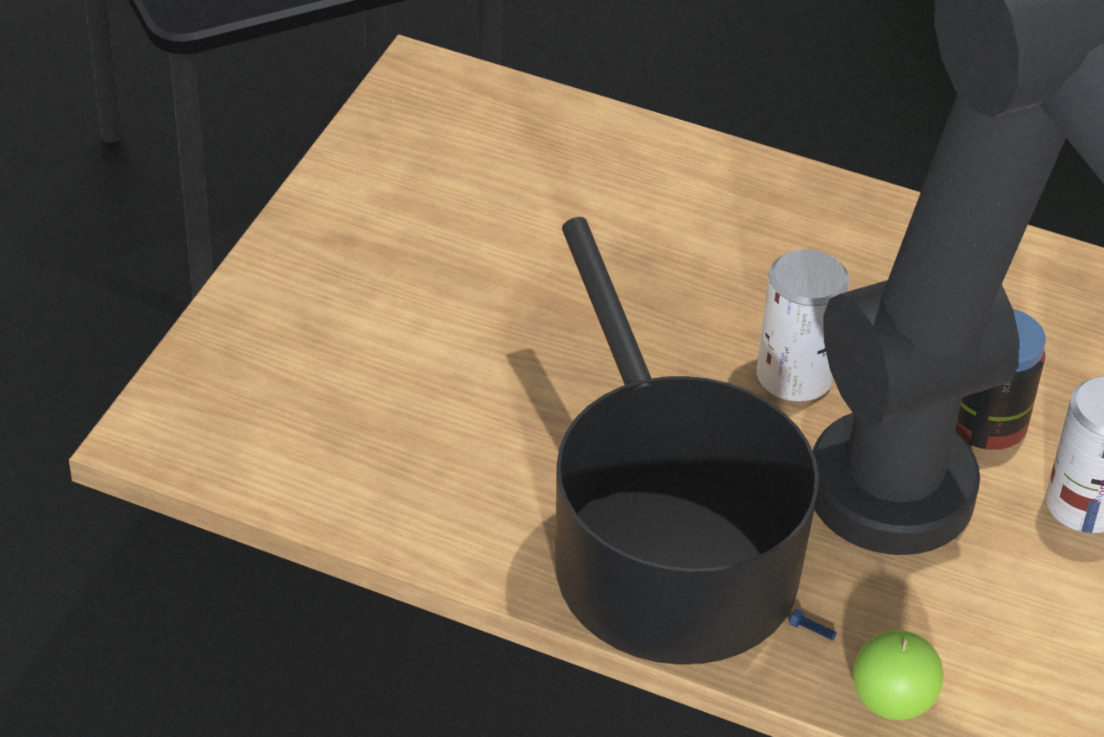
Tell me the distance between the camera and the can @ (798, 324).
6.9 feet.
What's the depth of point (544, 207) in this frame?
7.6 feet.
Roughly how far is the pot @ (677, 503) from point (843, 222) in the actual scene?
1.3 feet.
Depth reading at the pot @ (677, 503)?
6.8 feet.
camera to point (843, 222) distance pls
7.6 feet.
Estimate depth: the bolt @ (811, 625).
6.5 feet.
